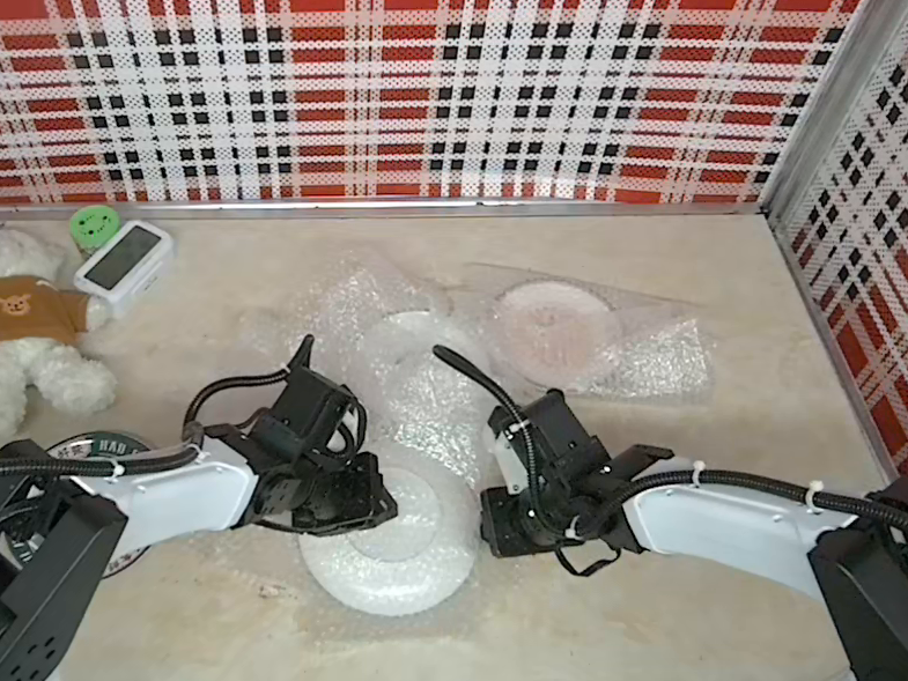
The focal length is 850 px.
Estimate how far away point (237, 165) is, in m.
1.249
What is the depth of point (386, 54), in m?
1.094
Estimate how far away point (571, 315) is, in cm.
109.4
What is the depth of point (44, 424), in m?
0.996
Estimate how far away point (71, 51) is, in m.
1.075
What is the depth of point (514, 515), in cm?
82.0
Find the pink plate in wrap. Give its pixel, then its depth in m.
(556, 334), 1.085 m
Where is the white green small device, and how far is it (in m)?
(115, 274), 1.095 m
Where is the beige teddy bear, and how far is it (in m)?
(23, 327), 1.013 m
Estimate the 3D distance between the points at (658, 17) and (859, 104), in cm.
28.8
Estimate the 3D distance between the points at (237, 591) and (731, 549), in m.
0.506
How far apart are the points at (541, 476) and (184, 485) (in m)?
0.318
